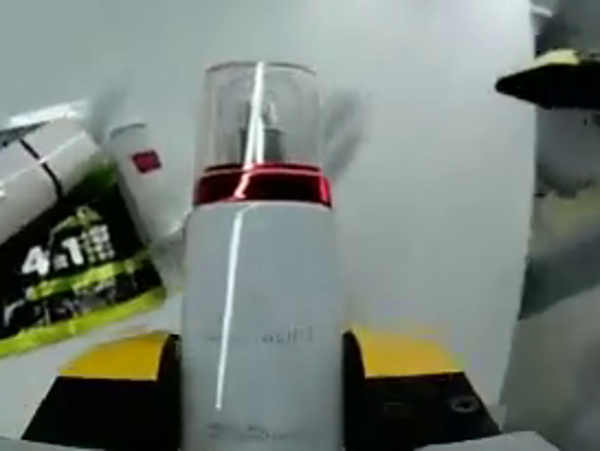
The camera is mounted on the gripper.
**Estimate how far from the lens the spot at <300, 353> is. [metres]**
It's about 0.101m away.

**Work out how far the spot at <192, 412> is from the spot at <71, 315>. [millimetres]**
Roughly 149mm.

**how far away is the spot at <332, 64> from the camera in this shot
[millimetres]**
Its depth is about 397mm.

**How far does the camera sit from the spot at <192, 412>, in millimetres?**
The spot at <192, 412> sits about 97mm away.

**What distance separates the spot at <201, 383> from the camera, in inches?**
It's 3.9in away.

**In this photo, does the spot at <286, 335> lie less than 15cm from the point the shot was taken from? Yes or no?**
yes

